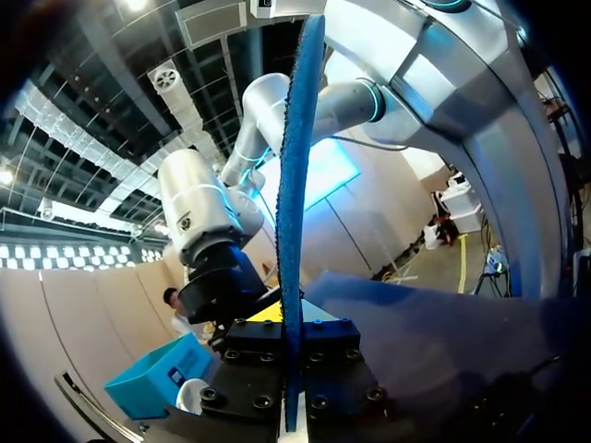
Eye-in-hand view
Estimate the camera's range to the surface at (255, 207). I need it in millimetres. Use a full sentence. The camera is separated from the surface at (255, 207) by 380 mm.
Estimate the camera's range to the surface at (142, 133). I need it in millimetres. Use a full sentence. The camera is separated from the surface at (142, 133) by 3370 mm.
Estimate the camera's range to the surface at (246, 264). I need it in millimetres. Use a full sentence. The camera is separated from the surface at (246, 264) by 223 mm.
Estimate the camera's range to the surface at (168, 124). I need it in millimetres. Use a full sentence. The camera is separated from the surface at (168, 124) by 3562 mm.
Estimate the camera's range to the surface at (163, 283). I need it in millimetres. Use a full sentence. The camera is separated from the surface at (163, 283) by 2338 mm.
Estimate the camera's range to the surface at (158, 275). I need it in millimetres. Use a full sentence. The camera is separated from the surface at (158, 275) by 2325 mm.
